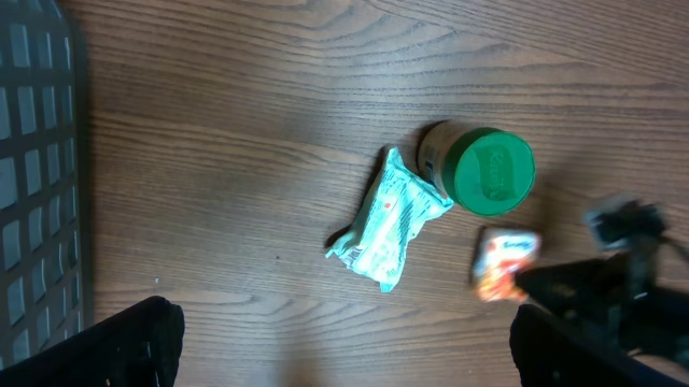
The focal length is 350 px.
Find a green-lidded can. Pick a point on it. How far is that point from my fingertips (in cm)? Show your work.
Where the fingertips would meet: at (341, 317), depth ≈ 9.5 cm
Green-lidded can: at (477, 162), depth ≈ 25.4 cm
Ahead = object depth − fingertip depth = 25.4 − 9.5 = 15.9 cm
Right of the fingertips ≈ 9.7 cm
Down from the fingertips ≈ -5.7 cm
Distance = √(ahead² + right² + down²) = √(15.9² + 9.7² + (-5.7)²) = 19.5 cm
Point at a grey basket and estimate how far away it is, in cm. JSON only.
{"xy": [46, 305], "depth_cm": 23.3}
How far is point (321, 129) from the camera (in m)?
0.316
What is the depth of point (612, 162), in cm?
36.4
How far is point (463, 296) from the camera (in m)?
0.390
